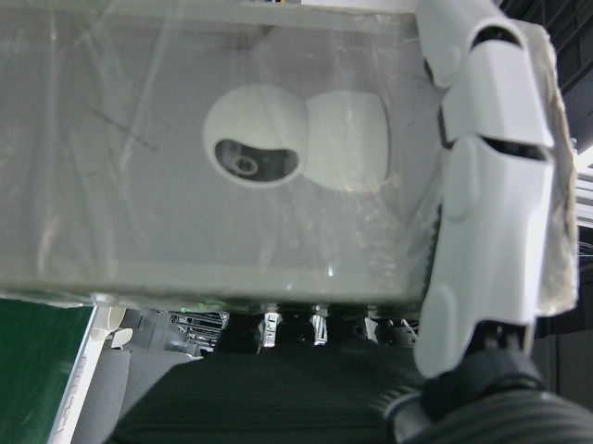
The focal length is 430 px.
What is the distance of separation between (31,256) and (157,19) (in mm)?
87

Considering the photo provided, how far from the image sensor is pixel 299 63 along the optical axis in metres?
0.145

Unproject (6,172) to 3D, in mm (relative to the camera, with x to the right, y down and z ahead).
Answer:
(-91, -16, 134)

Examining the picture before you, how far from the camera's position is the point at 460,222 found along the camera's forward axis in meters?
0.113

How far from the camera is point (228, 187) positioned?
13.6 centimetres

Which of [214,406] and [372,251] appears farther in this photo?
[372,251]

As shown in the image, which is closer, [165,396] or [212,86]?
[165,396]

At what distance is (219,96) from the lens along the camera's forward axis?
0.141m

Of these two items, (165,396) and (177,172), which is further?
(177,172)

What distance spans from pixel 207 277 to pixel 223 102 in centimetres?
5.7

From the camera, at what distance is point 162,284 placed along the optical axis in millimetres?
131

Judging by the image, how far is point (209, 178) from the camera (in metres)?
0.136

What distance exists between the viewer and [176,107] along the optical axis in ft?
0.458

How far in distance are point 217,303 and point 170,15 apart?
100mm

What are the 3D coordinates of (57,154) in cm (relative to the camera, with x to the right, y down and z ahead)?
(-7.6, -2.2, 13.5)

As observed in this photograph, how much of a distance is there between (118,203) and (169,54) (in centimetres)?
5.3

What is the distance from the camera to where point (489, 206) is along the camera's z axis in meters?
0.110

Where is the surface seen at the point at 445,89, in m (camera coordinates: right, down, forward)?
(0.045, -0.041, 0.130)

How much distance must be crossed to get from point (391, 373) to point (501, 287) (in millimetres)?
42

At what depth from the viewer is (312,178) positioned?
0.454 feet
